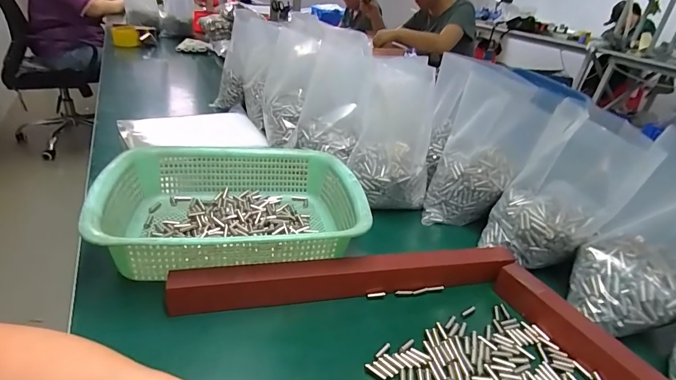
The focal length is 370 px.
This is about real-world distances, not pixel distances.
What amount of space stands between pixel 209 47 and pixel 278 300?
4.164ft

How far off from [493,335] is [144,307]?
0.358 metres

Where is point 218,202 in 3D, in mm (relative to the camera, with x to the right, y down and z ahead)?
(-169, 17, 526)

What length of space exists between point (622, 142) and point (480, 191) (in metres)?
0.180

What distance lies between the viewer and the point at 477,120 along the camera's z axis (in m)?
0.535

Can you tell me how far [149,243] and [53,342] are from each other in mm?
100

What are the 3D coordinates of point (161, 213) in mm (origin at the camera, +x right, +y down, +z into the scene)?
(-235, 31, 496)

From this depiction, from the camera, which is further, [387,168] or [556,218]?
[387,168]

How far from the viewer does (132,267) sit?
366 mm

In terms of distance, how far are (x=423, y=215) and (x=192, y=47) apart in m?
1.168

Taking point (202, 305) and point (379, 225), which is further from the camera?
point (379, 225)

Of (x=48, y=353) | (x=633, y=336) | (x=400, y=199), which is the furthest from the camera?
(x=400, y=199)

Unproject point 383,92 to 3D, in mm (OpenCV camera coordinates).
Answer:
(70, -150, 576)

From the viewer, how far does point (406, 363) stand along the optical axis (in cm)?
35.0

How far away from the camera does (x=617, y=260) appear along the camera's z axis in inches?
16.20

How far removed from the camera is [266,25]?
0.769m

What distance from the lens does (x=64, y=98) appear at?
2.135 metres

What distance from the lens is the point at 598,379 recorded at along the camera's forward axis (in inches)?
14.02

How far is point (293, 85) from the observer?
724mm

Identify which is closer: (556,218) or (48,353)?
(48,353)

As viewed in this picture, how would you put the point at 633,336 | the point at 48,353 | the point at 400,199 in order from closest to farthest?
the point at 48,353 → the point at 633,336 → the point at 400,199

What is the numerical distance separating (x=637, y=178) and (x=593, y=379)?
0.679 ft

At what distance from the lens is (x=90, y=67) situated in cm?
197.1
